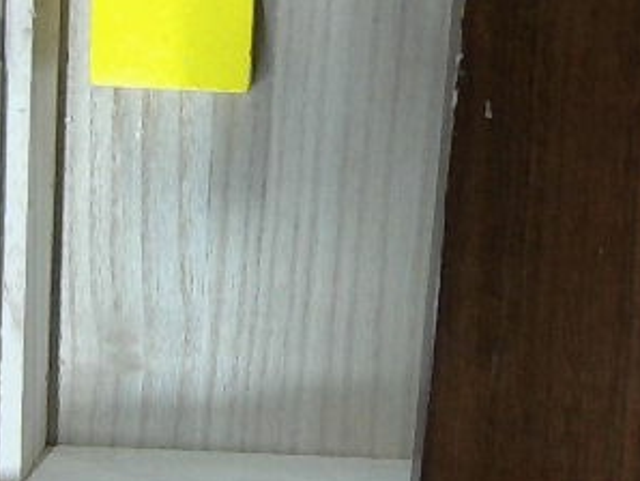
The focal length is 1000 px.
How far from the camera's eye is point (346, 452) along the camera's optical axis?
0.37 m

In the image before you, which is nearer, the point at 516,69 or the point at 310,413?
the point at 516,69

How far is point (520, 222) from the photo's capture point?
0.896 feet

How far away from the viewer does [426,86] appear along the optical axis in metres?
0.35

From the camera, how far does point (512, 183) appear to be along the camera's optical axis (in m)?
0.27

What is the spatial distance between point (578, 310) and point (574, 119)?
0.174ft

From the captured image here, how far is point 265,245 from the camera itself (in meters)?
0.35

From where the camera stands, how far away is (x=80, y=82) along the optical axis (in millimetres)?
339

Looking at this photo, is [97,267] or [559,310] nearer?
[559,310]

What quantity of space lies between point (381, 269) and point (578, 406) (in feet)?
0.32

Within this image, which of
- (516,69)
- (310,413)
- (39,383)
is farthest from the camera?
(310,413)

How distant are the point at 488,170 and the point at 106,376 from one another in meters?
0.17

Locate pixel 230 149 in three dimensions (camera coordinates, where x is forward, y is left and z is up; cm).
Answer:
(34.8, 3.1, 3.2)

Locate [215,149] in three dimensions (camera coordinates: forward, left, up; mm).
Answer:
(348, 37, 32)

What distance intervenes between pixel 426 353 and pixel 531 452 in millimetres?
41

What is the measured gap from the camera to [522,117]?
0.879ft

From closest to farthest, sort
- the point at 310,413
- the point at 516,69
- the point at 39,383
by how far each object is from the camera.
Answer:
the point at 516,69, the point at 39,383, the point at 310,413

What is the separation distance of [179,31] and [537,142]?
0.358 feet

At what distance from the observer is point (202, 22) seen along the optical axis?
29.2cm

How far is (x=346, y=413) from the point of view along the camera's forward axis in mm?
368

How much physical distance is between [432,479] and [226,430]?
4.15 inches

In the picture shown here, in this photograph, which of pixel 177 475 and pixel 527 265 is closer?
pixel 527 265

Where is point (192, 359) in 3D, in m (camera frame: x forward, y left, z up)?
(0.361, 0.046, -0.043)
